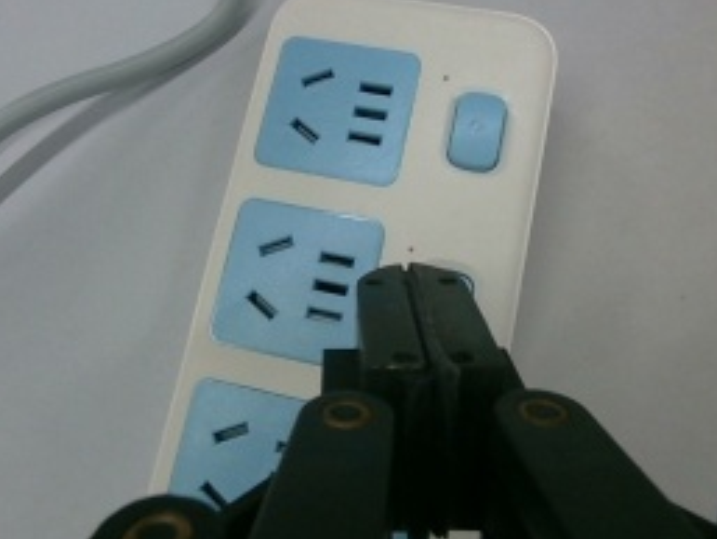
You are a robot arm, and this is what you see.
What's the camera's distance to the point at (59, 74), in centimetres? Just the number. 18.7
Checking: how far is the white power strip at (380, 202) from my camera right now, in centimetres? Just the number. 13.7
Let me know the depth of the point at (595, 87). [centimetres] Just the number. 16.8
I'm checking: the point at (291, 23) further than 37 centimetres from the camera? No.
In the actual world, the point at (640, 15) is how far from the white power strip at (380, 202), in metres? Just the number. 0.100
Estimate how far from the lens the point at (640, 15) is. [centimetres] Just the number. 17.1
